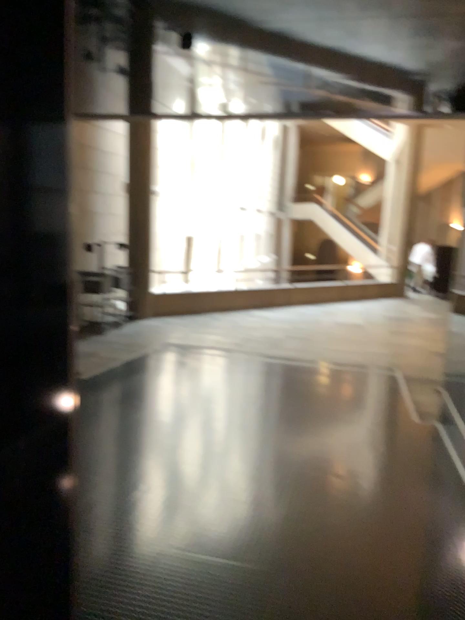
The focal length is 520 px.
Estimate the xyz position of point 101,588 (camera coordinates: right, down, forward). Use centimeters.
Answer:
(-57, 122, 228)

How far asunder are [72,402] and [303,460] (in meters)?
3.01

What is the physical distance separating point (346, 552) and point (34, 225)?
94.8 inches

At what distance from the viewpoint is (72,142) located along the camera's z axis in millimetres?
1104

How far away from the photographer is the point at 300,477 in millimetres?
3615

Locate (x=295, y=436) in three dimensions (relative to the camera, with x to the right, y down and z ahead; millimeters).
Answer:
(514, 1060, 4352)

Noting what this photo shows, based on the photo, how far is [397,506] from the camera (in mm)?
3273

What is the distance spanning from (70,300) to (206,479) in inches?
105

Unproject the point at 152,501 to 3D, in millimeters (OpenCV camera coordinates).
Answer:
(-477, 1140, 3096)

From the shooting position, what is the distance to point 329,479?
359 centimetres

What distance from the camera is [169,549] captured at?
262 cm

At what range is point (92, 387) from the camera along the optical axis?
4.03 feet

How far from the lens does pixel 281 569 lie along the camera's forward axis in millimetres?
2521

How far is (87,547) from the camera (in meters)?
2.54

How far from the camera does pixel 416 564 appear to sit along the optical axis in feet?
8.69
